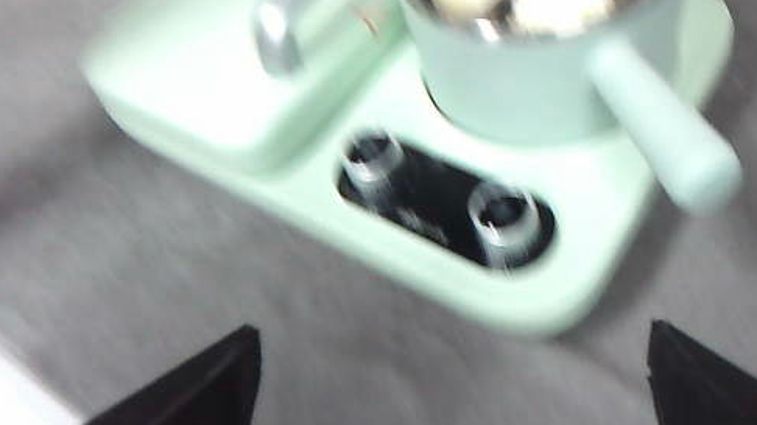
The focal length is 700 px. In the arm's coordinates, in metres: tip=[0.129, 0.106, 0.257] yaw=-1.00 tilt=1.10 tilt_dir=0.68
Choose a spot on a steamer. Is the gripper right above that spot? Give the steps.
Steamer: at (533, 73)
Going straight down, the gripper lands: below the picture
Offset right in the picture ≈ 0.013 m
Offset up in the picture ≈ 0.205 m
Picture right, in the arm's axes = (cos(yaw), sin(yaw)) = (cos(-1.00), sin(-1.00)) = (0.540, -0.841)
Picture up, in the arm's axes = (-sin(yaw), cos(yaw)) = (0.841, 0.540)
Move = offset right × picture right + offset up × picture up = 0.013 × (0.540, -0.841) + 0.205 × (0.841, 0.540) = (0.179, 0.100) m
Target = tip + move = (0.129, 0.106) + (0.179, 0.100) = (0.308, 0.206) m
Length of the move = √(0.179² + 0.100²) = 0.205 m
Lined up (within 0.02 m)? 0.205 ≥ 0.02, so no
